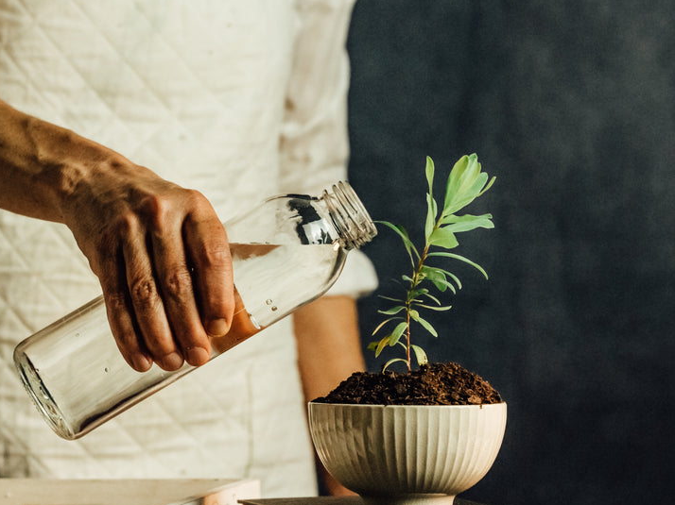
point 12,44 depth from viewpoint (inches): 58.2
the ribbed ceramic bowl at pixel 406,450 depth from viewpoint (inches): 37.0
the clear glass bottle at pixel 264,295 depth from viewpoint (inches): 38.9
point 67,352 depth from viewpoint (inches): 38.9
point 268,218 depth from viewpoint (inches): 39.8
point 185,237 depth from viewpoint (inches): 36.3
